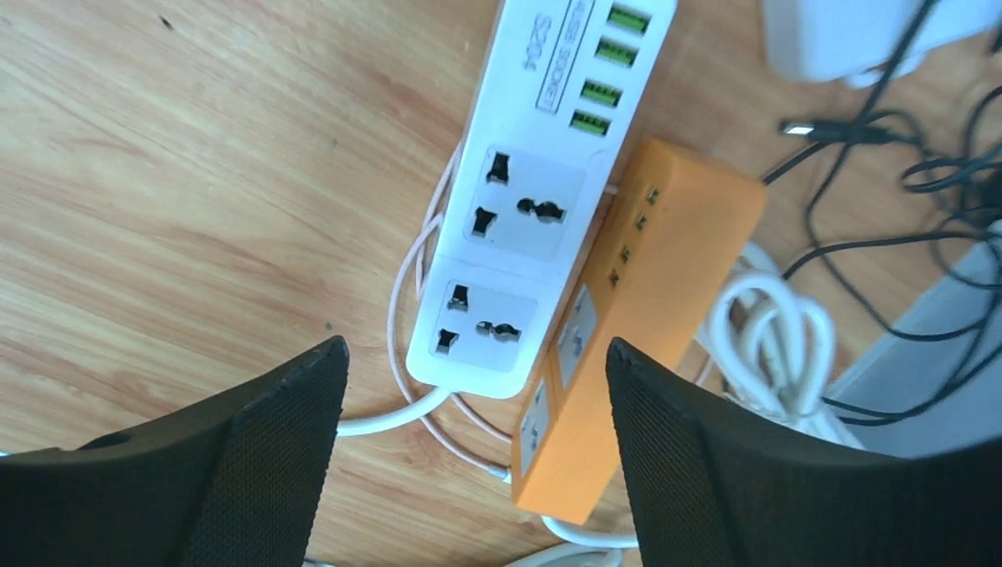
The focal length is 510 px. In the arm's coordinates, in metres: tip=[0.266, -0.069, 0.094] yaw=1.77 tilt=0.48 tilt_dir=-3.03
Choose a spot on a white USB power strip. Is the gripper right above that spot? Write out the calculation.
White USB power strip: pixel (576, 47)
Going straight down, the gripper lands at: (475, 294)
Error right in the picture: about 0.031 m
Error up in the picture: about 0.083 m
Picture right, in the arm's axes = (cos(yaw), sin(yaw)) = (cos(1.77), sin(1.77)) = (-0.198, 0.980)
Picture up, in the arm's axes = (-sin(yaw), cos(yaw)) = (-0.980, -0.198)
Move = error right * picture right + error up * picture up = 0.031 * (-0.198, 0.980) + 0.083 * (-0.980, -0.198) = (-0.087, 0.014) m
New position = tip + move = (0.266, -0.069) + (-0.087, 0.014) = (0.179, -0.055) m
Length of the move = sqrt((-0.087)^2 + 0.014^2) = 0.088 m
Lined up (within 0.02 m)? 0.088 >= 0.02, so no
